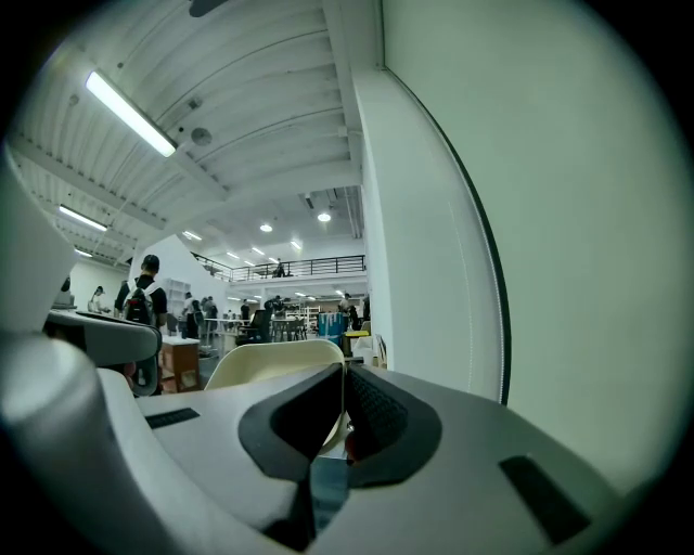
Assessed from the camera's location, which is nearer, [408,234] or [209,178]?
[408,234]

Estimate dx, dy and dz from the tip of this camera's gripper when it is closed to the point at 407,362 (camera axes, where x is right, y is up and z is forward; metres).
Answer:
(0.114, -0.096, 0.154)

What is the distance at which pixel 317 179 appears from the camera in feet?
5.87

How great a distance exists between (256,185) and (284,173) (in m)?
0.43

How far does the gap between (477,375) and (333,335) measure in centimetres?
283.8

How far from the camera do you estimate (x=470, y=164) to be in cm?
27.6

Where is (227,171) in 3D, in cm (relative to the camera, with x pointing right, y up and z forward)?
(-157.5, 141.2, 161.5)

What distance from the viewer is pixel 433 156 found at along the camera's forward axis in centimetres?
34.5

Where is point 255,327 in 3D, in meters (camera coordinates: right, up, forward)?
(-1.618, -0.863, 2.584)

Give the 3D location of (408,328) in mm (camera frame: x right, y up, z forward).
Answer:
(109, -89, 273)

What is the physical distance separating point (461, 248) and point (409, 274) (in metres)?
0.13

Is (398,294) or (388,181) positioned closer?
(398,294)

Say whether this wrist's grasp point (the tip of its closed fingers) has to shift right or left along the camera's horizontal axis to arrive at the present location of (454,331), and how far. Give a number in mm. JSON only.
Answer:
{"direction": "right", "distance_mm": 205}

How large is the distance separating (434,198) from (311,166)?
2068mm

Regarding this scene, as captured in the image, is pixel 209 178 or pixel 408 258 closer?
pixel 408 258

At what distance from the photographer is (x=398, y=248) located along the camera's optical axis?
0.31m

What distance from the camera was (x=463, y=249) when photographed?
28.7 cm

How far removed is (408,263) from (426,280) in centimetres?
4.6

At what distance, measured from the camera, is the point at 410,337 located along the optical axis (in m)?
0.27

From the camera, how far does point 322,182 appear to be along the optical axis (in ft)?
5.93

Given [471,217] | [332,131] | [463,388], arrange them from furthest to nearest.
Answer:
[332,131] > [471,217] > [463,388]

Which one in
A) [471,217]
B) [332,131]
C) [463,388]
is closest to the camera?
[463,388]

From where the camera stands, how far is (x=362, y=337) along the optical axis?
236.9 centimetres

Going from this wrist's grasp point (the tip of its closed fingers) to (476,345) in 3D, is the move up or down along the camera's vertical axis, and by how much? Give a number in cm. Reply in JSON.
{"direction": "down", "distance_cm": 7.2}

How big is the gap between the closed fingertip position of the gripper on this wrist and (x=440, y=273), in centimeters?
26.6

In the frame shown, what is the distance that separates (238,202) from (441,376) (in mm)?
2723

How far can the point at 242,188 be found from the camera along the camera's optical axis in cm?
189.3
